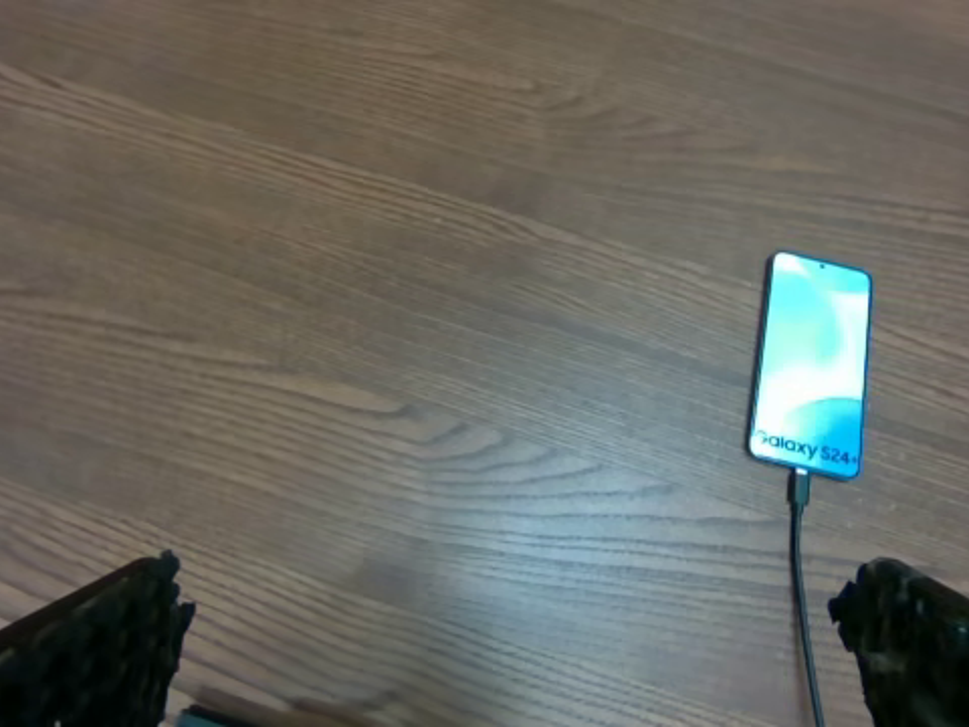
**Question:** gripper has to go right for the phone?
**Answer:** yes

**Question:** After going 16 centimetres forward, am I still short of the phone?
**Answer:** yes

